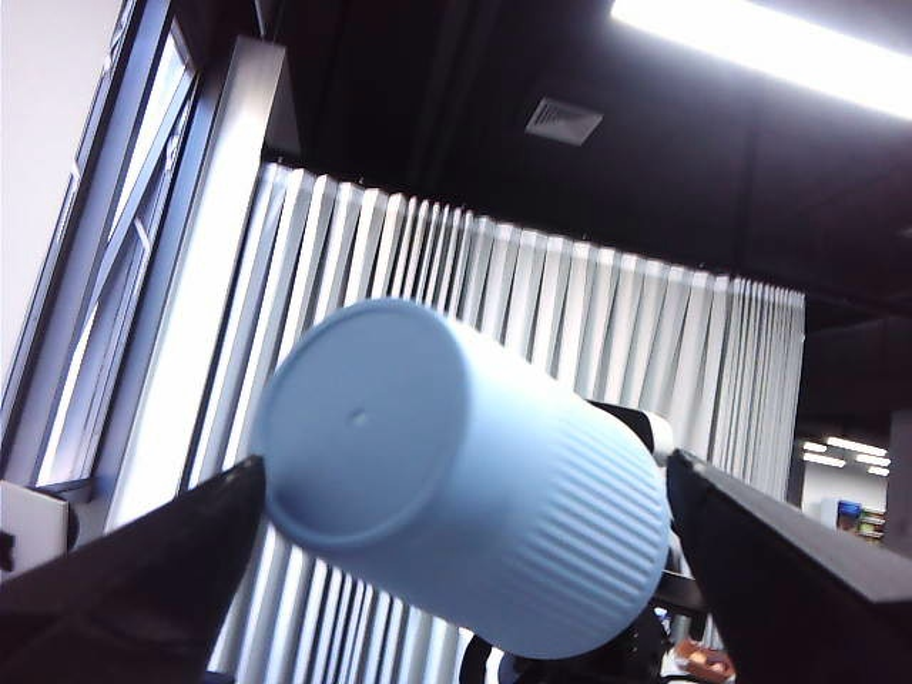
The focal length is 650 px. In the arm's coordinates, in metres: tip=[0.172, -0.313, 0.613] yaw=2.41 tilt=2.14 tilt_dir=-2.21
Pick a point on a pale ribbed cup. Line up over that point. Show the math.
Pale ribbed cup: at (470, 483)
Where the gripper would land: (451, 579)
Error right in the image ~ 0.001 m
Error up in the image ~ -0.015 m, after correcting for the viewing angle (in raw pixels, the point is above the landing spot)
Image right, in the arm's axes = (cos(yaw), sin(yaw)) = (cos(2.41), sin(2.41)) = (-0.744, 0.668)
Image up, in the arm's axes = (-sin(yaw), cos(yaw)) = (-0.668, -0.744)
Move = error right * image right + error up * image up = 0.001 * (-0.744, 0.668) + (-0.015) * (-0.668, -0.744) = (0.009, 0.012) m
Goal = tip + move = (0.172, -0.313) + (0.009, 0.012) = (0.181, -0.301) m
Length of the move = sqrt(0.009**2 + 0.012**2) = 0.015 m
Lined up already (within 0.02 m)? 0.015 < 0.02, so yes
